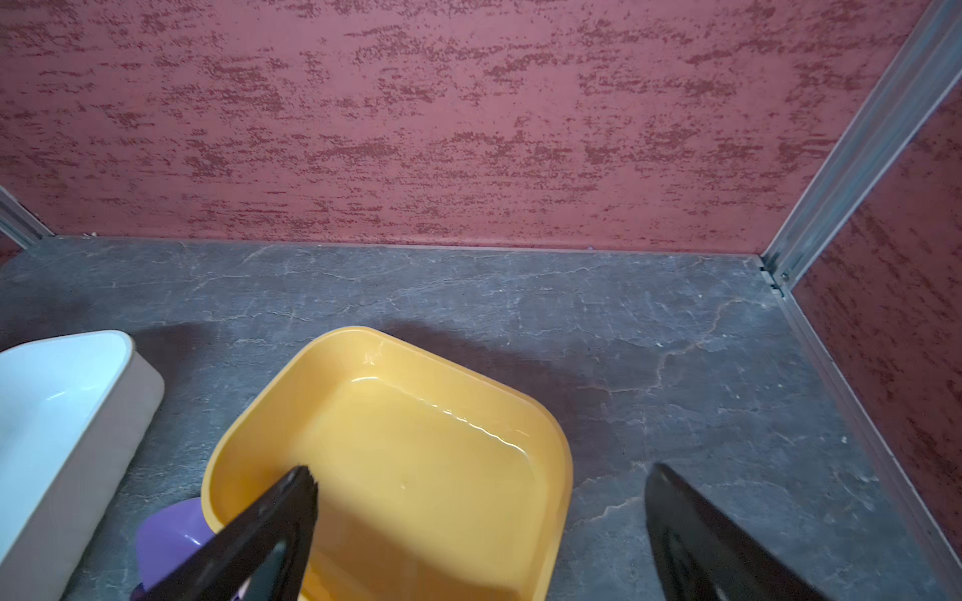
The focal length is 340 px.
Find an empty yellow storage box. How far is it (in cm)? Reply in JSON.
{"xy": [415, 457], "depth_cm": 29.7}
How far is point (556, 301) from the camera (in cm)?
40.2
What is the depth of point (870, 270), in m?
0.342
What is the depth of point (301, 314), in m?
0.420
